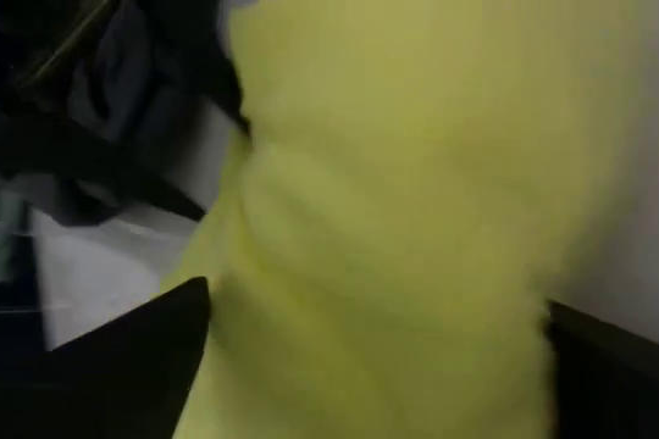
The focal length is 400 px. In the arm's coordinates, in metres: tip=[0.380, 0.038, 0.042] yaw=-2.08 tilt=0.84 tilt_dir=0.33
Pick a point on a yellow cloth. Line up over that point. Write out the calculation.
Yellow cloth: at (405, 232)
Spot straight below the gripper: (346, 288)
Gap right in the picture: about 0.019 m
Gap up in the picture: about 0.014 m
Picture right, in the arm's axes = (cos(yaw), sin(yaw)) = (cos(-2.08), sin(-2.08)) = (-0.487, -0.873)
Picture up, in the arm's axes = (-sin(yaw), cos(yaw)) = (0.873, -0.487)
Move = gap right * picture right + gap up * picture up = 0.019 * (-0.487, -0.873) + 0.014 * (0.873, -0.487) = (0.003, -0.023) m
New position = tip + move = (0.380, 0.038) + (0.003, -0.023) = (0.383, 0.015) m
Length of the move = sqrt(0.003^2 + (-0.023)^2) = 0.023 m
Lined up to begin with (within 0.02 m)? 0.023 >= 0.02, so no
